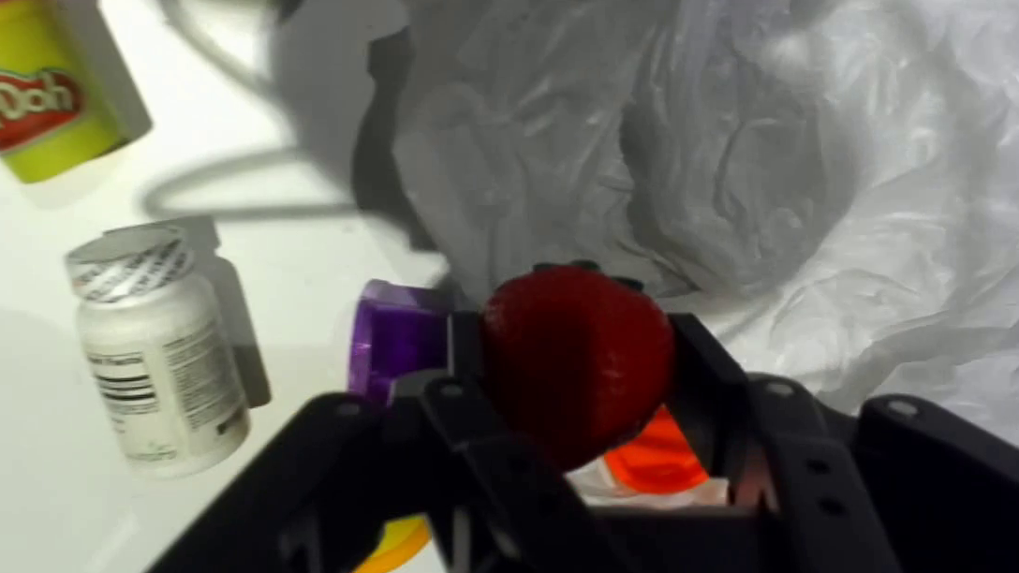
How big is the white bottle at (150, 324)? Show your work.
Actual size ≈ 9.3 cm
Endpoints: (122, 229), (193, 472)
Size in pixels = √((193 − 122)² + (472 − 229)²) = 253 px
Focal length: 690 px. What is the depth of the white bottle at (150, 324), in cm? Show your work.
Depth = focal length × actual size / size in pixels = 690 × 9.3 / 253 = 25.4 cm
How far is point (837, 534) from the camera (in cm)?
8.2
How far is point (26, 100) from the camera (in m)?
0.203
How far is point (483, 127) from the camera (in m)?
0.243
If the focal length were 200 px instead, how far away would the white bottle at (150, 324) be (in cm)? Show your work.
Depth = focal length × actual size / size in pixels = 200 × 9.3 / 253 = 7.4 cm
